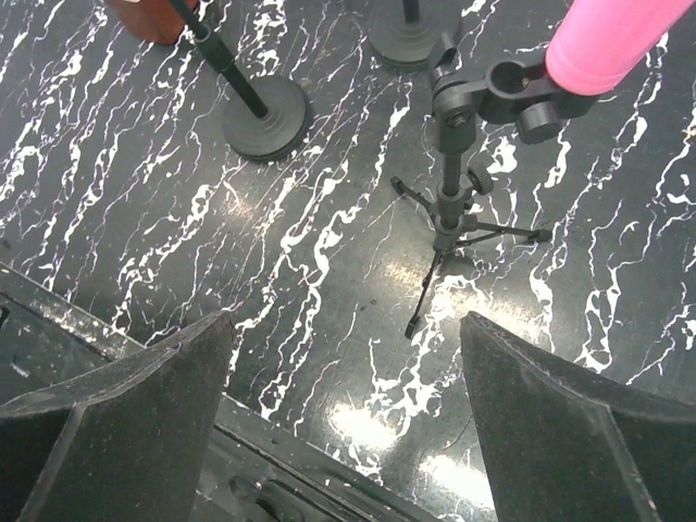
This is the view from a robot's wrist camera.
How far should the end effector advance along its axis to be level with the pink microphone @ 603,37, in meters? About 0.072 m along the axis.
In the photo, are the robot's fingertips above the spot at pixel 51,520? Yes.
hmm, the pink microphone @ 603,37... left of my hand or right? Right, as far as I can tell.
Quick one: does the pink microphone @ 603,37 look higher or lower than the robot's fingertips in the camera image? The pink microphone @ 603,37 is higher in the camera image.
